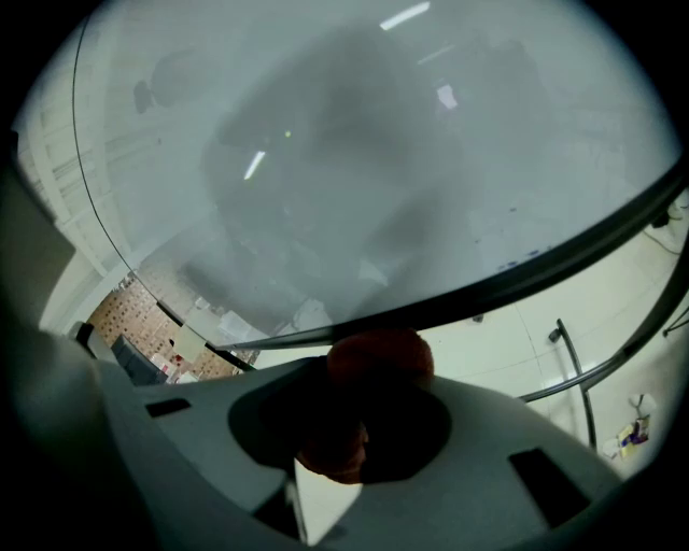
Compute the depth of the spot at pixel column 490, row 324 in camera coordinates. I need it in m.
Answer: The spot at pixel column 490, row 324 sits about 0.653 meters away.
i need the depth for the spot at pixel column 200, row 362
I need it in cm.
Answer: The camera is 176.9 centimeters from the spot at pixel column 200, row 362.
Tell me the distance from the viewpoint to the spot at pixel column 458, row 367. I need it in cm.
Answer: The camera is 72.0 centimeters from the spot at pixel column 458, row 367.
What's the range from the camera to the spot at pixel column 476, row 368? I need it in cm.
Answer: 65.2 centimeters from the camera.
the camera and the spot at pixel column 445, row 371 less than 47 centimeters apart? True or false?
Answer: false
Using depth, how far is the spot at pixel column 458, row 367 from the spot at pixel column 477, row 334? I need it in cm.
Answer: It comes to 21.5 centimeters.
